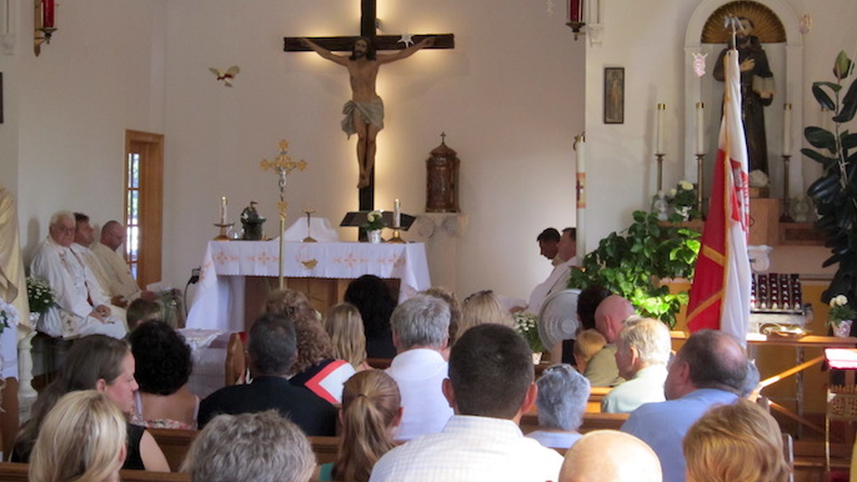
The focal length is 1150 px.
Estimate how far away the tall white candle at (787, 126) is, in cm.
793.8
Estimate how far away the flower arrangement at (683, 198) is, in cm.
800.0
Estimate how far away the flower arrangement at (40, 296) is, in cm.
903.9
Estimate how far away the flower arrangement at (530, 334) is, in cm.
748.4
